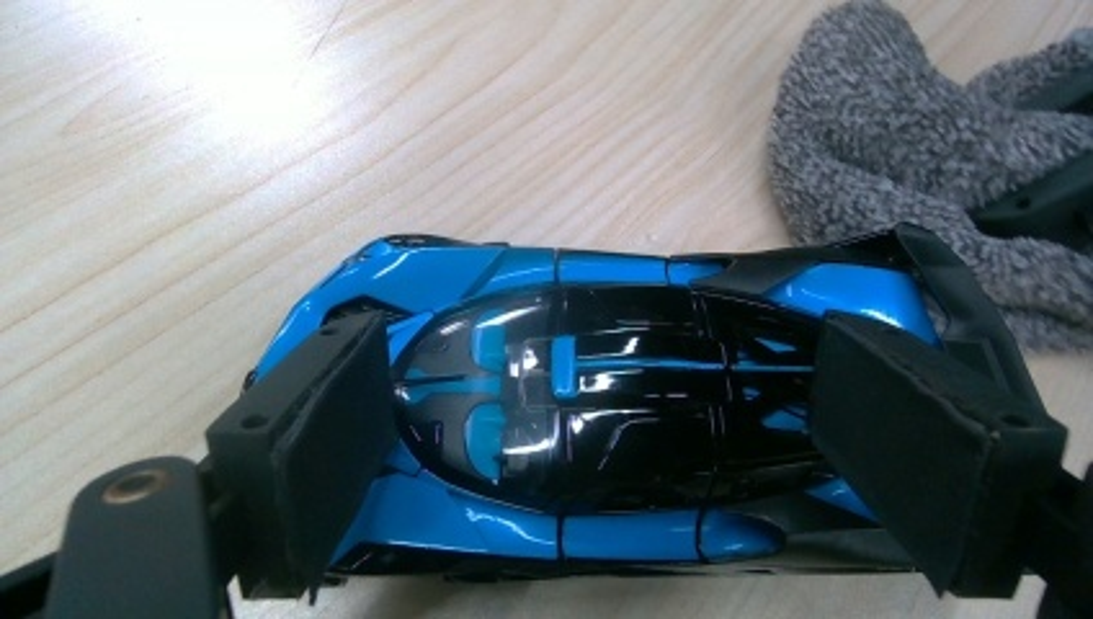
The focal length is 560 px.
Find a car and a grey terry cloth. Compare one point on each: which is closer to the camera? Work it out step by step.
Car: pixel (596, 383), depth: about 9.6 cm
Grey terry cloth: pixel (900, 148), depth: about 14.5 cm
Depths: 9.6 < 14.5
Closer to the camera: car
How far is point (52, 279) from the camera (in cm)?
13.4
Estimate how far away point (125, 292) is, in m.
0.134
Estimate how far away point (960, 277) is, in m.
0.108
